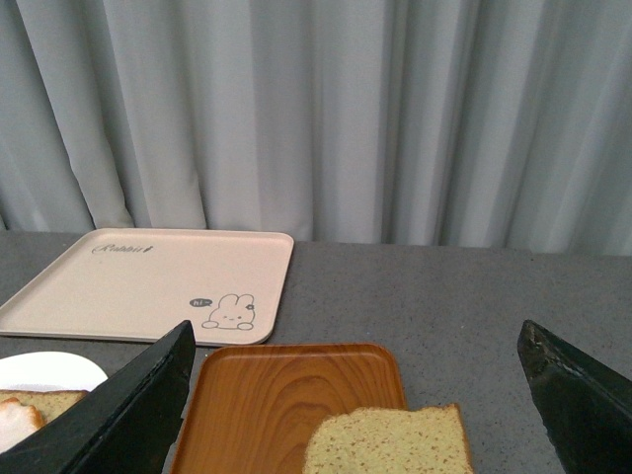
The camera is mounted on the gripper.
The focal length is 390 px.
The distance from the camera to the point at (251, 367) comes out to 44.9 cm.
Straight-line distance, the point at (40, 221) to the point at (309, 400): 62.1 cm.
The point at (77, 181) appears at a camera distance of 65.6 cm.
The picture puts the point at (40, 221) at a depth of 71.8 cm.
